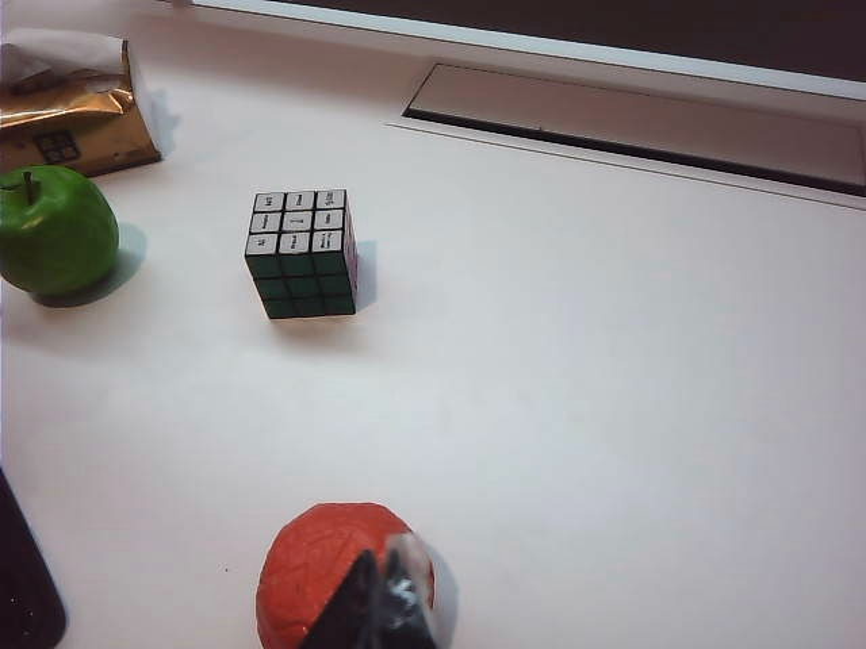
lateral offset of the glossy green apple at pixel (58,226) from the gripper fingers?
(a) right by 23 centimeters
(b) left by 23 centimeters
(b)
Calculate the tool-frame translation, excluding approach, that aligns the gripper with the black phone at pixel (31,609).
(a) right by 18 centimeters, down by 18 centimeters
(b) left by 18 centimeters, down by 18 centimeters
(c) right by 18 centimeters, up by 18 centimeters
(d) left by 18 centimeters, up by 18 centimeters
(b)
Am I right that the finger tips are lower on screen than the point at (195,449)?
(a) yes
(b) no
(a)
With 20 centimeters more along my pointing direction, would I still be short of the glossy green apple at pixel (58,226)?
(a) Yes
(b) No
(a)
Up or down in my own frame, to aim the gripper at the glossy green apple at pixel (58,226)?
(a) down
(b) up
(a)
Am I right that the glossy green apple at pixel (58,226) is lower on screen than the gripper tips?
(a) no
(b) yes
(a)
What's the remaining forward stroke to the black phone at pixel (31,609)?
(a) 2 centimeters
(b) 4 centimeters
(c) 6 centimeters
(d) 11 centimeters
(d)
